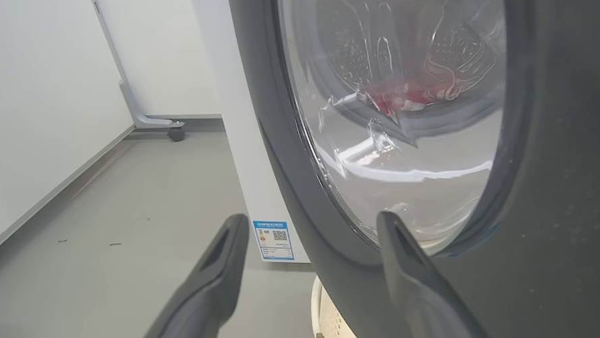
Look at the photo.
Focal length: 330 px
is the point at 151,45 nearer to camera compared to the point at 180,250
no

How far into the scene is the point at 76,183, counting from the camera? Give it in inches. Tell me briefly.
Roughly 40.0 in from the viewpoint.

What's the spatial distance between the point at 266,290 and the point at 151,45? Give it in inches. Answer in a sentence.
I'd say 32.0 in.

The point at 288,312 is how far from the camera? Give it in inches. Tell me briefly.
Maybe 22.6 in.

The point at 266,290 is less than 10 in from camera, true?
no

